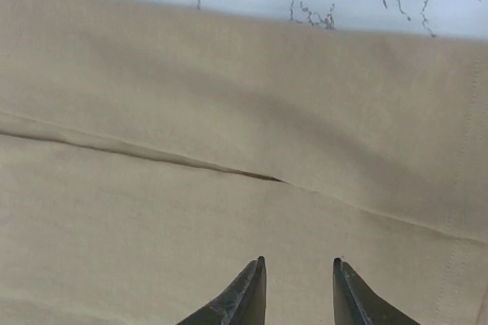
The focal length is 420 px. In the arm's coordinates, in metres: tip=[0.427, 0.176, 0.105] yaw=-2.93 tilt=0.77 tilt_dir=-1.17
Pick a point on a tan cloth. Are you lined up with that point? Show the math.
Tan cloth: at (99, 243)
Spot straight below the gripper: (327, 232)
Error right in the image: about -0.143 m
Error up in the image: about -0.010 m
Image right, in the arm's axes = (cos(yaw), sin(yaw)) = (cos(-2.93), sin(-2.93)) = (-0.978, -0.210)
Image up, in the arm's axes = (-sin(yaw), cos(yaw)) = (0.210, -0.978)
Move = error right * image right + error up * image up = -0.143 * (-0.978, -0.210) + (-0.010) * (0.210, -0.978) = (0.138, 0.040) m
Target = tip + move = (0.427, 0.176) + (0.138, 0.040) = (0.565, 0.216) m
Distance to move = sqrt(0.138^2 + 0.040^2) = 0.144 m
Lined up (within 0.02 m)? 0.144 >= 0.02, so no
